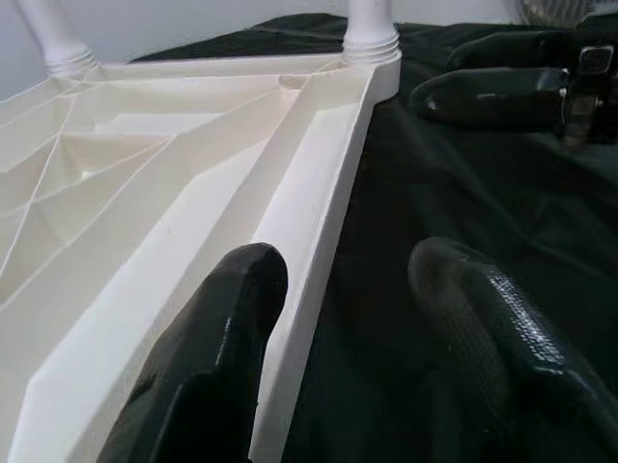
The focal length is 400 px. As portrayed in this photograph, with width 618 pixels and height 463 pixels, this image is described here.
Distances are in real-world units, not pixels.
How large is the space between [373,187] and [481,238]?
68 millimetres

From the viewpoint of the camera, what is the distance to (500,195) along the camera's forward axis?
20.5cm

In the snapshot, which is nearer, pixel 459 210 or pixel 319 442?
pixel 319 442

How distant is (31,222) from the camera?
0.628 ft

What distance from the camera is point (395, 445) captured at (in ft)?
0.395

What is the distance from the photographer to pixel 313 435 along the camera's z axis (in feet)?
0.419

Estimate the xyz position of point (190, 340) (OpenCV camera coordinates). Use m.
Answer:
(-0.019, 0.017, 0.062)

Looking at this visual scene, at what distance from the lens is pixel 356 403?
133 millimetres

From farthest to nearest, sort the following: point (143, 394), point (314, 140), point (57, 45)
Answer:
1. point (57, 45)
2. point (314, 140)
3. point (143, 394)

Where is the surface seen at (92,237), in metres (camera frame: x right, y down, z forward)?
(-0.100, 0.003, 0.178)

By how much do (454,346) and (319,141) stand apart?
20.3 centimetres

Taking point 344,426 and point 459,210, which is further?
point 459,210

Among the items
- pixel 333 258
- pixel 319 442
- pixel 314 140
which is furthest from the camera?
pixel 314 140

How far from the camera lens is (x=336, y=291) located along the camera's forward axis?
17.1 cm

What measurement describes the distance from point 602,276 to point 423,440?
4.20 inches

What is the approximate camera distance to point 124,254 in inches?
7.62

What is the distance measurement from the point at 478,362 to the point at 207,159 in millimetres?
223

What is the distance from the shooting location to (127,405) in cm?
5.9

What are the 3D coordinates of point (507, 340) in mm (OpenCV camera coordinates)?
(31, 18, 62)

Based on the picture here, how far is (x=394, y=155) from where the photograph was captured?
0.251 metres

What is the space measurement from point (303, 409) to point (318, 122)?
209 millimetres

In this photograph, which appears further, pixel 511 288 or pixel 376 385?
pixel 376 385
